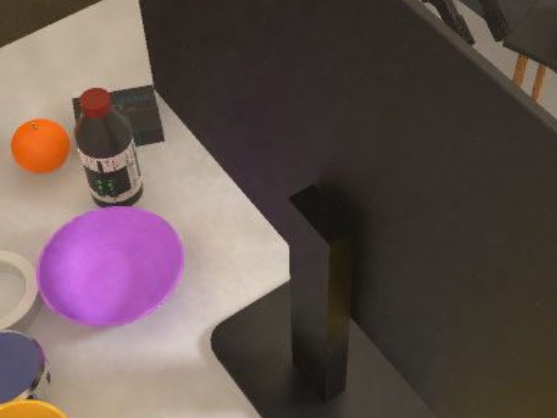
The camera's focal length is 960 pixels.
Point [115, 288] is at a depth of 104.1 cm.
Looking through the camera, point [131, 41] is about 127.0 cm away.
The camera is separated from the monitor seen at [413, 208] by 64.1 cm.
